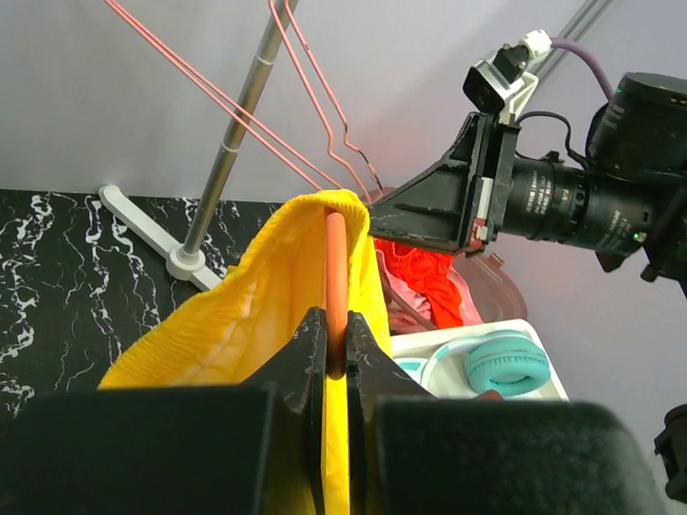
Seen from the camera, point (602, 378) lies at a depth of 82.9 cm.
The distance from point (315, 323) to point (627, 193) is 26.7 cm.
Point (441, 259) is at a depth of 89.2 cm.
